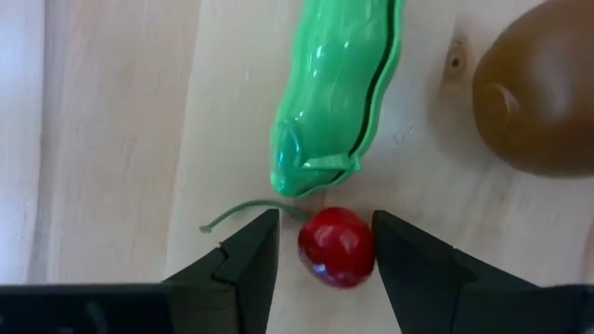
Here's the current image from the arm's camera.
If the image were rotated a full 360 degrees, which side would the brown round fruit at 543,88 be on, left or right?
Right
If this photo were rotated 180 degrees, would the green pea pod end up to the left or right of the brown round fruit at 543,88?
Right
